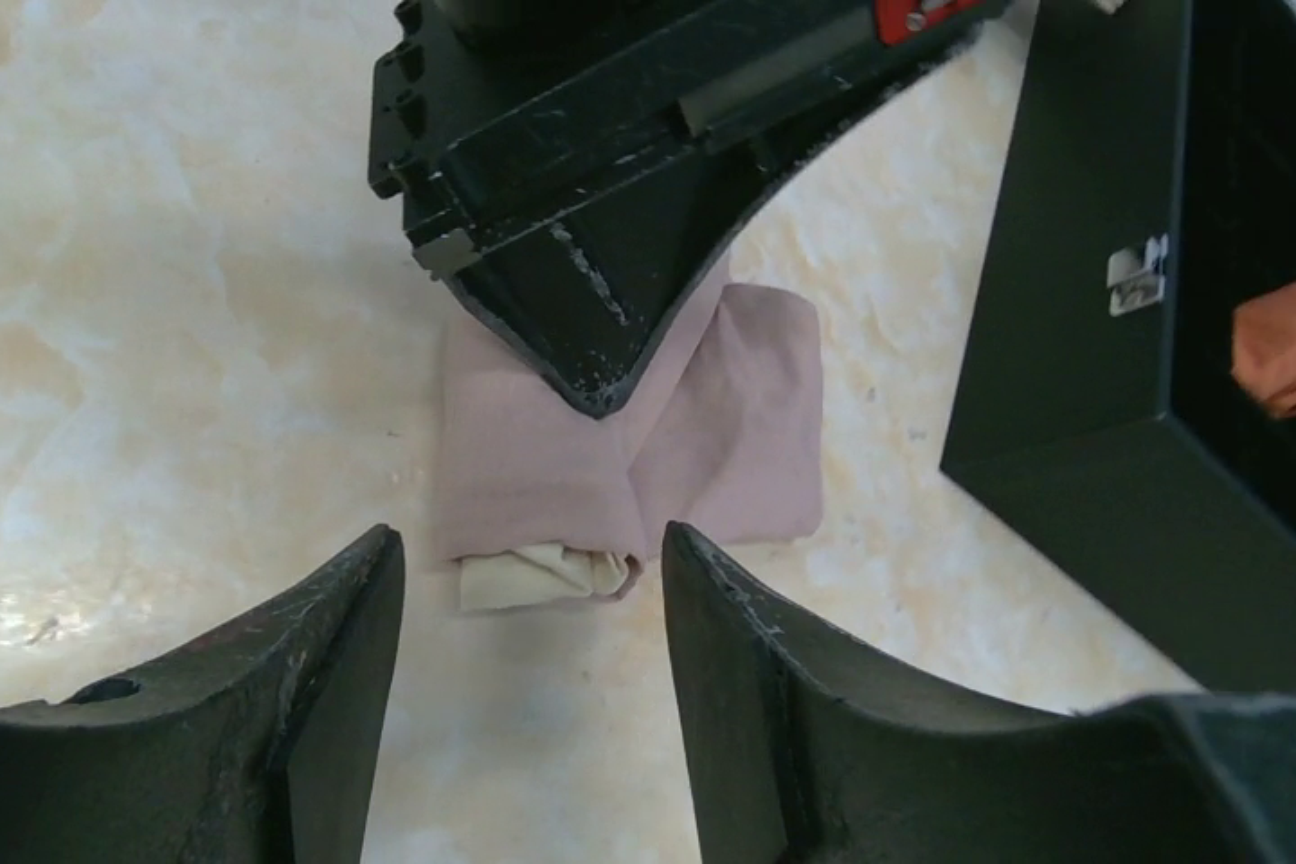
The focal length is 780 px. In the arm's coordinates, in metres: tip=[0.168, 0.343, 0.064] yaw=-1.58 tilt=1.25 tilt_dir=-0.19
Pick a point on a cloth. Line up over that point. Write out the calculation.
Cloth: at (567, 486)
Where the gripper would land: (459, 571)
Offset right in the image: about 0.022 m
Offset up in the image: about 0.020 m
Image right, in the arm's axes = (cos(yaw), sin(yaw)) = (cos(-1.58), sin(-1.58)) = (-0.009, -1.000)
Image up, in the arm's axes = (-sin(yaw), cos(yaw)) = (1.000, -0.009)
Move = offset right * image right + offset up * image up = 0.022 * (-0.009, -1.000) + 0.020 * (1.000, -0.009) = (0.020, -0.022) m
New position = tip + move = (0.168, 0.343) + (0.020, -0.022) = (0.188, 0.321) m
Length of the move = sqrt(0.020^2 + (-0.022)^2) = 0.030 m
Already lined up (within 0.02 m)? 0.030 >= 0.02, so no
